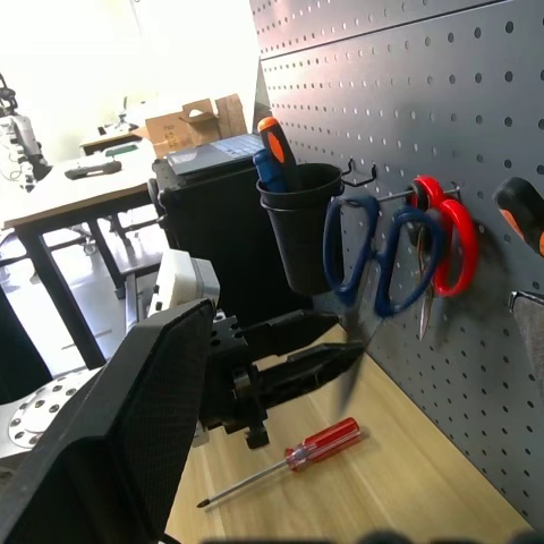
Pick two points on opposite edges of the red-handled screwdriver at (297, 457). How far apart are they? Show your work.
Physical span ≈ 17.8 cm
Opposite edges: (197, 507), (359, 427)
Apparent span = √((359 − 197)² + (507 − 427)²) = 181 px
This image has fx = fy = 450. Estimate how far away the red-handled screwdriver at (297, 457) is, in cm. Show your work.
Distance = focal length × physical span ÷ apparent span = 450 × 17.8 ÷ 181 = 44.3 cm
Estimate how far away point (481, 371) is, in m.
0.368
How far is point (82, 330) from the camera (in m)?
1.255
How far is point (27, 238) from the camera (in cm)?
109.9
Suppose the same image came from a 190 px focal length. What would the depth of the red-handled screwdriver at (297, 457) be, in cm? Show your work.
Distance = focal length × physical span ÷ apparent span = 190 × 17.8 ÷ 181 = 18.7 cm
